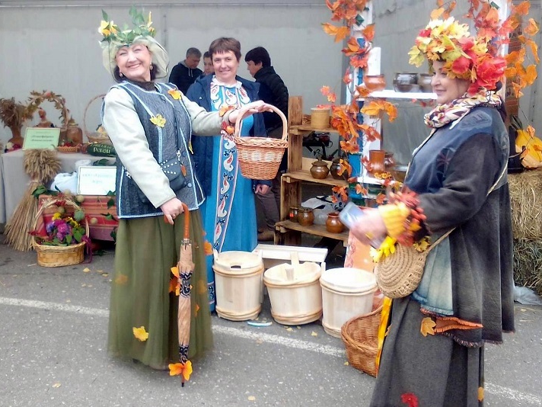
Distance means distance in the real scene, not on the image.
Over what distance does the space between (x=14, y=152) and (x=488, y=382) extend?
5.03 metres

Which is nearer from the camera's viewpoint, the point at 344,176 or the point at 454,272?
the point at 454,272

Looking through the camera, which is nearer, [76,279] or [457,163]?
[457,163]

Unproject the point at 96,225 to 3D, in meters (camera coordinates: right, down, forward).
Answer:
(-1.61, 0.20, 5.47)

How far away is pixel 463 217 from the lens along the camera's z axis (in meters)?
1.96

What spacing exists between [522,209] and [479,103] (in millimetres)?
2664

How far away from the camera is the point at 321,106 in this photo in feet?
15.8

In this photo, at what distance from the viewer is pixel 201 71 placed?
762 centimetres

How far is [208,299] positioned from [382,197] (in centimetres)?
158

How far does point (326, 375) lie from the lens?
3.31 m

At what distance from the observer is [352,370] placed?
3358mm

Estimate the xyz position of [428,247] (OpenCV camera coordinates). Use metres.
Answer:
(0.56, 0.16, 2.10)

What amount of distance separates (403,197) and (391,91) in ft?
7.86

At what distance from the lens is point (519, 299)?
14.4 feet

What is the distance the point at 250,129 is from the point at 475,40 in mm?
2278

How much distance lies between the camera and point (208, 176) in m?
4.06

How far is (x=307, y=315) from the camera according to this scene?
12.9 feet

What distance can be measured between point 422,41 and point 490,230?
0.71 meters

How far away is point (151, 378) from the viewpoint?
3266mm

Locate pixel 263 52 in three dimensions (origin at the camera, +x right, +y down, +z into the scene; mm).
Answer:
(-73, -1523, 6005)

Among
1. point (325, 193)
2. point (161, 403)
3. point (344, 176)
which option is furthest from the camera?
point (325, 193)

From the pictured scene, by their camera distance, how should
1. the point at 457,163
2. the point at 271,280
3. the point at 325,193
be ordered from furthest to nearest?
the point at 325,193
the point at 271,280
the point at 457,163

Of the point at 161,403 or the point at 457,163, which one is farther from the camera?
the point at 161,403
